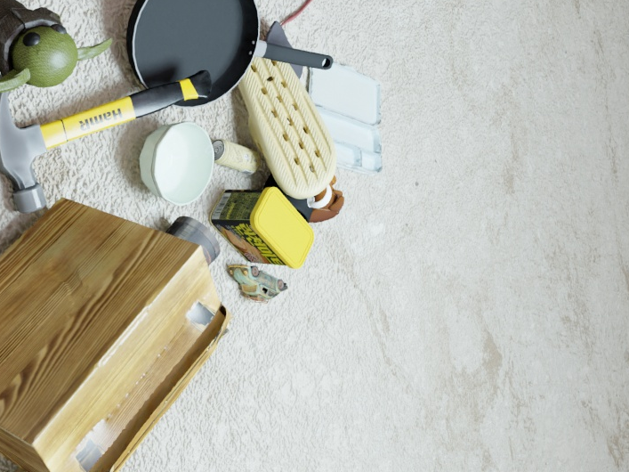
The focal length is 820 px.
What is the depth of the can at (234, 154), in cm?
124.8
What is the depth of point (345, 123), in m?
1.439
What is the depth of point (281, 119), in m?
1.240
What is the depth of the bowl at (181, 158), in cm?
113.8
